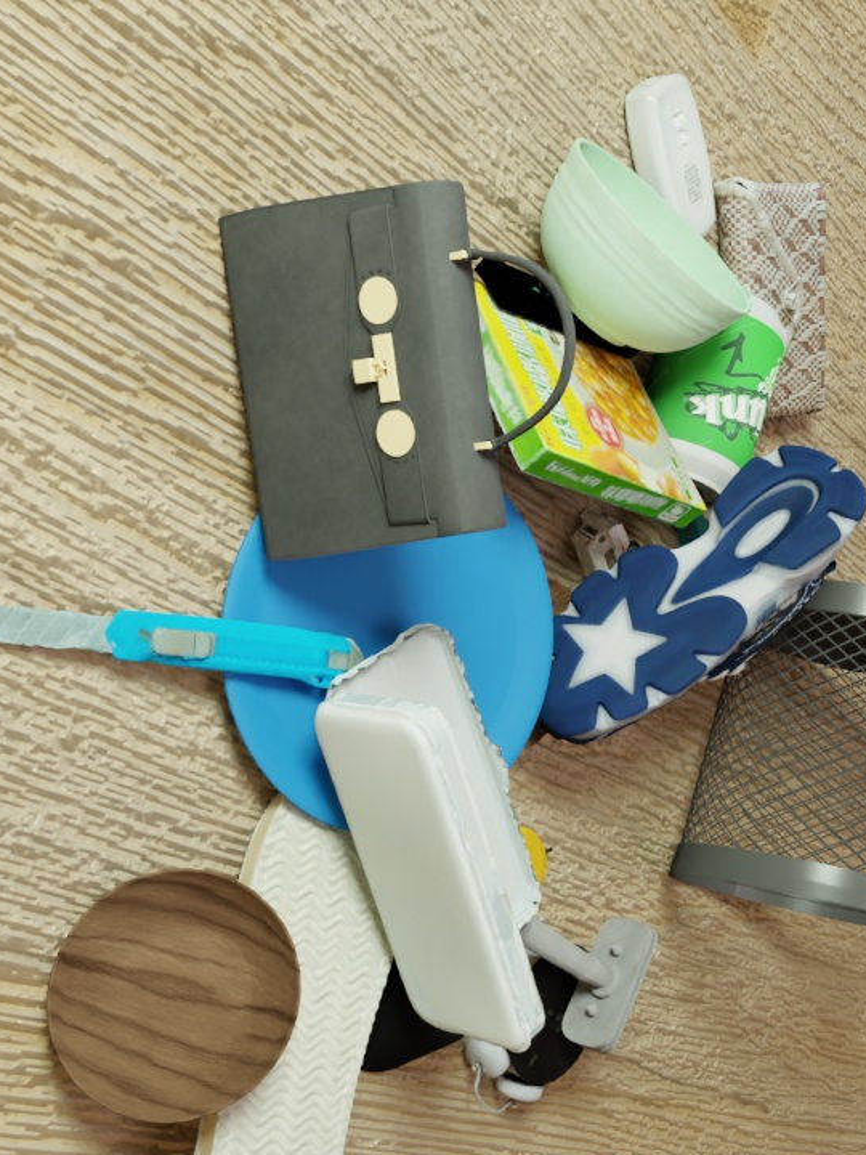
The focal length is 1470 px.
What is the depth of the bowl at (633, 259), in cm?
92.7
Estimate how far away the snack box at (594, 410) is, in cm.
91.1
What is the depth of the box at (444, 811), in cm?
79.6
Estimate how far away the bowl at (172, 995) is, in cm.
72.9
